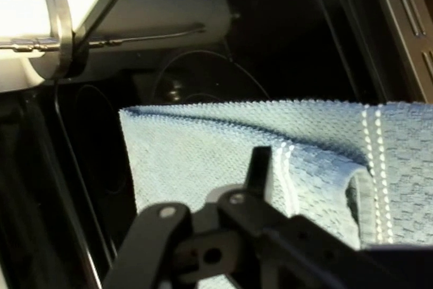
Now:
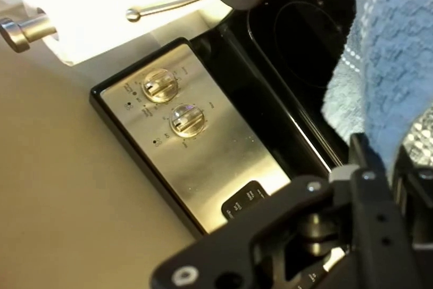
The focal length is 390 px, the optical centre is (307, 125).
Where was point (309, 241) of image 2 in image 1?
moved
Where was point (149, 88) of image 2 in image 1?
out of view
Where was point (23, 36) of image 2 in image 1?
out of view
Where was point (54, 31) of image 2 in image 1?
out of view
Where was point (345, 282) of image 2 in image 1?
on the gripper
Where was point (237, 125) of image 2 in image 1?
out of view
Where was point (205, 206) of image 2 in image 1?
out of view
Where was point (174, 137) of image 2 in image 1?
out of view
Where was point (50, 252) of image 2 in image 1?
out of view
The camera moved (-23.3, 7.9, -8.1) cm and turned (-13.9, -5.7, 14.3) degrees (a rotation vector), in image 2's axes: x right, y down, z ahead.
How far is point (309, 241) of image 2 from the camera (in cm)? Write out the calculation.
Match in image 1: it moved, so can't triangulate
Depth ≈ 12.0 cm
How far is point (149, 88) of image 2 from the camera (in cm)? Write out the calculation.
Match in image 1: out of view, so can't triangulate
Depth ≈ 58.9 cm
